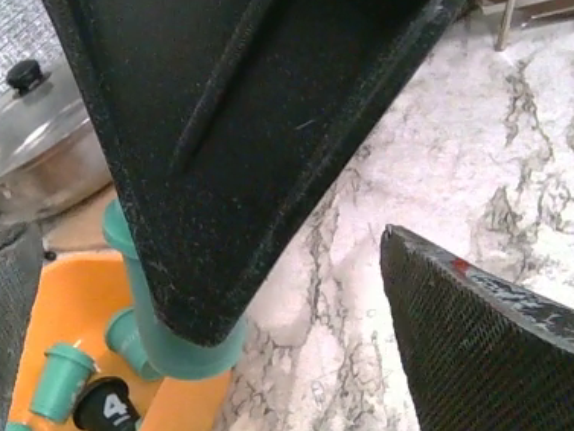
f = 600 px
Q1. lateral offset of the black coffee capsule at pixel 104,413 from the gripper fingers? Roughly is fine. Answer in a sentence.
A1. The left-right offset of the black coffee capsule at pixel 104,413 with respect to the end effector is 6 cm to the left.

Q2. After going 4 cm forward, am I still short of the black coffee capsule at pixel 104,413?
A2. No

